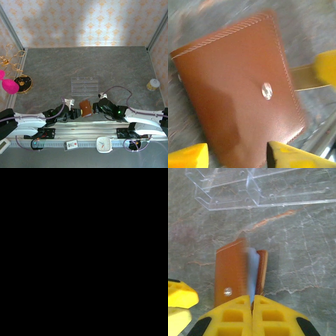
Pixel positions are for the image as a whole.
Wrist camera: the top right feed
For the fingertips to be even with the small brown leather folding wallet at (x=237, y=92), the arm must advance 36 millimeters.
